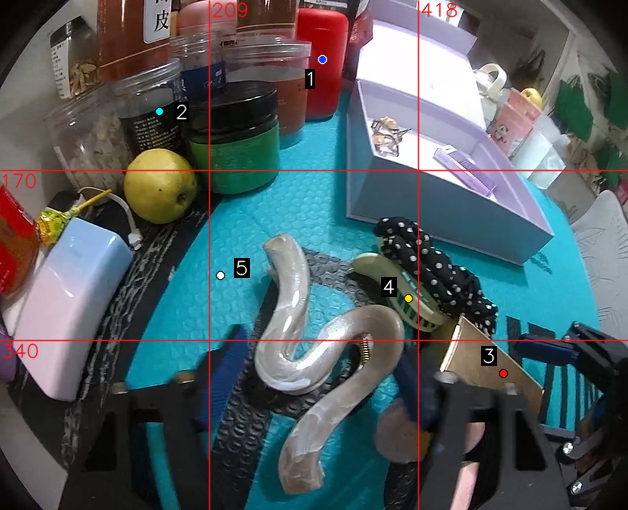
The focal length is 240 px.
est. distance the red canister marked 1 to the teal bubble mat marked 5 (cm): 25
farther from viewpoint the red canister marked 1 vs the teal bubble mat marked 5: red canister
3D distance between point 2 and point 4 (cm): 22
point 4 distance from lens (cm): 13
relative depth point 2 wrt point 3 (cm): 3
